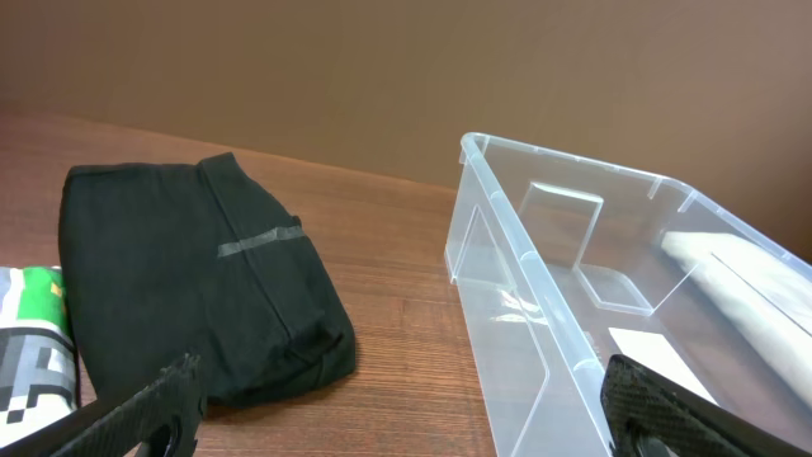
Can you tell me the distance from the gripper's fingers to the black garment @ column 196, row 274? Answer in a sentence.
=> I'd put it at 247 mm.
